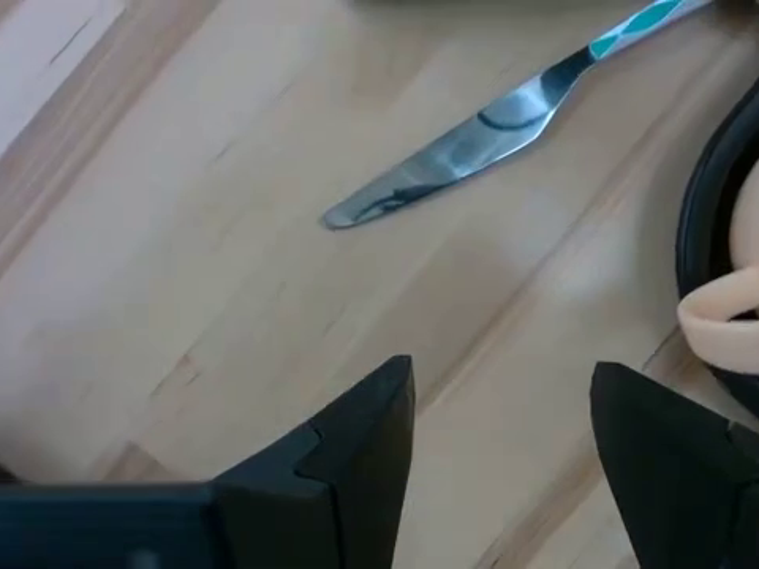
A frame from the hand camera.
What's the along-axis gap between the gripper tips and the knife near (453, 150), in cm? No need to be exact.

9 centimetres.

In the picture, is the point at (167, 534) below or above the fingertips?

Below.

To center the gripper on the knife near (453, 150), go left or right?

Left.

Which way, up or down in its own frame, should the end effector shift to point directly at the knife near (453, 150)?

Up.

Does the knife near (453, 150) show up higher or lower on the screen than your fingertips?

Higher.

